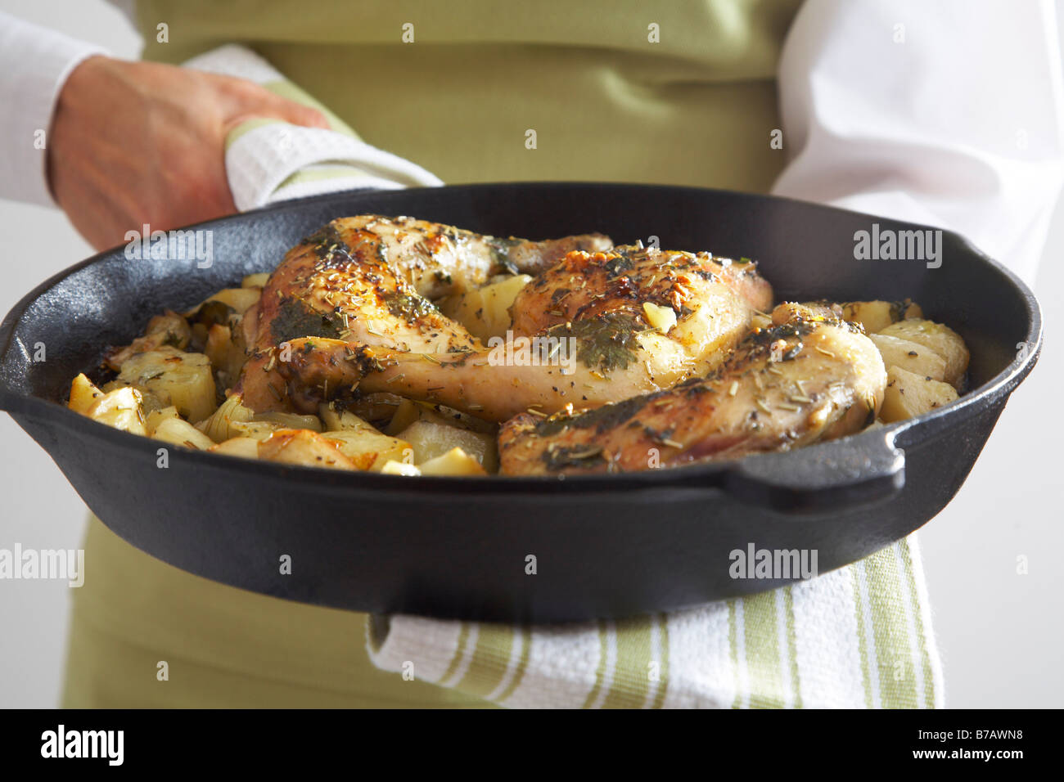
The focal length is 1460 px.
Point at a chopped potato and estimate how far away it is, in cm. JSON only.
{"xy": [435, 417], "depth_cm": 49.1}
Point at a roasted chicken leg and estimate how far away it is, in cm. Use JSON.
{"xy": [719, 406], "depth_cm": 42.7}
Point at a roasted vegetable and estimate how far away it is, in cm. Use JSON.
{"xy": [304, 450], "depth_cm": 43.3}
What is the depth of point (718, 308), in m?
0.505
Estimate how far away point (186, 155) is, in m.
0.651
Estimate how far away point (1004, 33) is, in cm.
70.7
